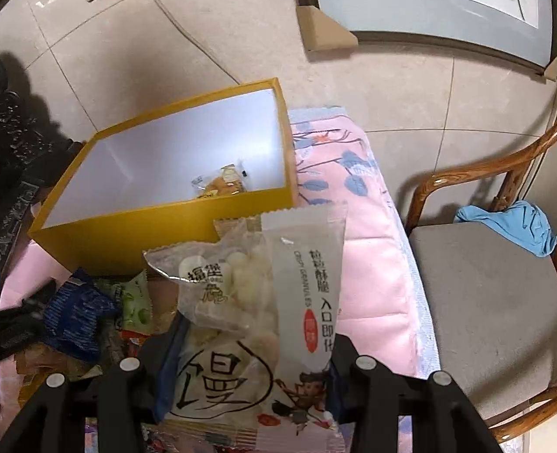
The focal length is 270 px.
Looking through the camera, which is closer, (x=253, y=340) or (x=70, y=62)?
(x=253, y=340)

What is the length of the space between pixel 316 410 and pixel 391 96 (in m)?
0.566

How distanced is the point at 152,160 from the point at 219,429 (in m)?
0.438

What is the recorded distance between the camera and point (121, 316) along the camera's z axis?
253 mm

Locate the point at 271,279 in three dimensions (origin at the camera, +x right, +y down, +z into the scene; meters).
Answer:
(-0.002, 0.018, 0.090)

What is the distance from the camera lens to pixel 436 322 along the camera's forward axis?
434mm

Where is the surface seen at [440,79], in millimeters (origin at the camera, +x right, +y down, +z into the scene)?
(351, -313, 429)

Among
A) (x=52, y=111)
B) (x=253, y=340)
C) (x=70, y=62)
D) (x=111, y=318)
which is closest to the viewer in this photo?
(x=253, y=340)

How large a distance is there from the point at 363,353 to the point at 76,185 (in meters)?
0.432

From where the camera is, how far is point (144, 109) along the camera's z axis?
0.460 meters

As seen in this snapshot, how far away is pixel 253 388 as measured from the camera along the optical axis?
77 mm

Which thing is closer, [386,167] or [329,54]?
[329,54]

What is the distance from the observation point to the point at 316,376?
0.078m

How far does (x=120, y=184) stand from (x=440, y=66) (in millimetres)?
677

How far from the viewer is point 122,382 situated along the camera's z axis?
0.056 m

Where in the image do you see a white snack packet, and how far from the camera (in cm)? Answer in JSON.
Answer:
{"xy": [252, 307], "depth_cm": 8.9}

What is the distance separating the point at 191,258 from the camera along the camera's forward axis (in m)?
0.099

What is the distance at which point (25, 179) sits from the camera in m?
0.414

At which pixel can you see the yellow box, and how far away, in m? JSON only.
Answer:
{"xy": [165, 224], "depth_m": 0.212}
